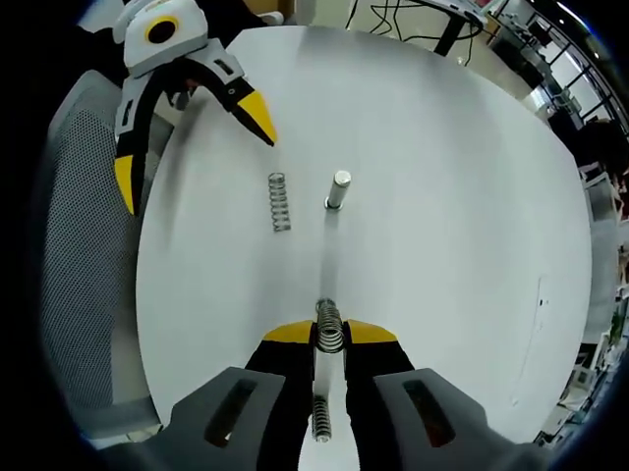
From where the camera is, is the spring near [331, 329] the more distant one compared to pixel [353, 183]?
No.
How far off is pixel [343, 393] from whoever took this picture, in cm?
15.0cm.
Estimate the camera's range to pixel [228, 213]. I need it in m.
0.179m.
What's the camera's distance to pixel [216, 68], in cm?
11.8cm.
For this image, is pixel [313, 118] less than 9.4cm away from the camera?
No.
